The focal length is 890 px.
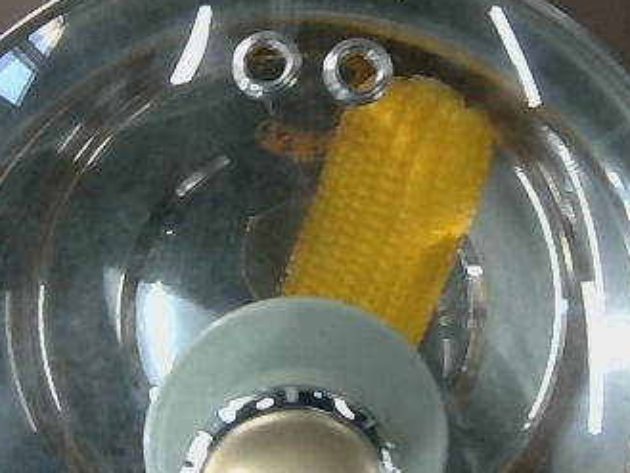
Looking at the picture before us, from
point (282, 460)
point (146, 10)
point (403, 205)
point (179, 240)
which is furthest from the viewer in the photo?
point (179, 240)

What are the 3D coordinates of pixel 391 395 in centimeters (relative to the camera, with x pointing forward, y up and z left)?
(19.0, -3.4, -1.6)

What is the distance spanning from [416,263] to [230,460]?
0.107 m

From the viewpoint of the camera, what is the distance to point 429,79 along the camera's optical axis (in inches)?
9.83

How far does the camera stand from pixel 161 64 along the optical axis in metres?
0.242

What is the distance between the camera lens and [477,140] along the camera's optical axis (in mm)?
256

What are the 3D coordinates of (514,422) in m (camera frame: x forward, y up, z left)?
(0.285, -0.059, -0.064)

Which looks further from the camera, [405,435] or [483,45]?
[483,45]

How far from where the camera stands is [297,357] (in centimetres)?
18.7

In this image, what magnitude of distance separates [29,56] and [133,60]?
1.07 inches

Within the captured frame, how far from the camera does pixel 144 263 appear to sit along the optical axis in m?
0.301

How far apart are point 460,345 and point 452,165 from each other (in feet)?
0.231

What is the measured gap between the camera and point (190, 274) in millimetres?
310

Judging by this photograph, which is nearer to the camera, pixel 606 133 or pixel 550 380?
pixel 606 133

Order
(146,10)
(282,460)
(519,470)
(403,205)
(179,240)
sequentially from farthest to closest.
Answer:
(179,240) → (519,470) → (403,205) → (146,10) → (282,460)

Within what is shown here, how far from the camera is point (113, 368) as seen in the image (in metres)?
0.300

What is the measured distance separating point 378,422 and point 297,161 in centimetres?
13.6

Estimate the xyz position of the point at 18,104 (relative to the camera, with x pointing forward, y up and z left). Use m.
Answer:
(0.228, 0.034, 0.076)

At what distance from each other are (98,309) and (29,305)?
0.026 meters

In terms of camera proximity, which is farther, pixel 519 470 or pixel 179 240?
pixel 179 240

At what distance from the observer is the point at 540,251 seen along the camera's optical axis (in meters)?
0.272

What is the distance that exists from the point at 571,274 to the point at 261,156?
108mm

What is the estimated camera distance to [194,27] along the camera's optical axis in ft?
0.765
